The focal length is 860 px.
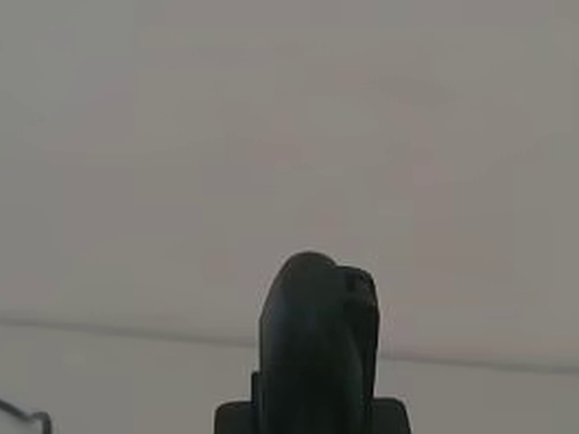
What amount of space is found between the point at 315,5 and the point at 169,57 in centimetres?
10.1

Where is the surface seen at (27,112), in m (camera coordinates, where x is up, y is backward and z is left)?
(0.071, -0.584, 0.178)

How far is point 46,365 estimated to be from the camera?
587 mm

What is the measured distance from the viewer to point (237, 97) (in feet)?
1.73

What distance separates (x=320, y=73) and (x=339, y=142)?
0.04m

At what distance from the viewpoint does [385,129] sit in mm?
505

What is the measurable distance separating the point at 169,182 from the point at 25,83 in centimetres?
11.6

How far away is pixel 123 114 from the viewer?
0.56 meters

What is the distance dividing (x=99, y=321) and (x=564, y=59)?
14.61 inches

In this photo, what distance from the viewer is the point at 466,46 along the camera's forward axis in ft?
1.53

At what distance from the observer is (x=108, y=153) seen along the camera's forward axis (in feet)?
1.90

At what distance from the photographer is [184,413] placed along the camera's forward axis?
1.696 ft

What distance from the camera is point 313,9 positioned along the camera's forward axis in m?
0.48

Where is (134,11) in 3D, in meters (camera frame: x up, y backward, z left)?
(0.123, -0.522, 0.093)

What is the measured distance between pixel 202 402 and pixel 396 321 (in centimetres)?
13.9

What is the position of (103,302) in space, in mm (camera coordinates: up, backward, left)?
(-65, -644, 140)

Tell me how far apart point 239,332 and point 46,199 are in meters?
0.17

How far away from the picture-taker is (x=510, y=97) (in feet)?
1.55
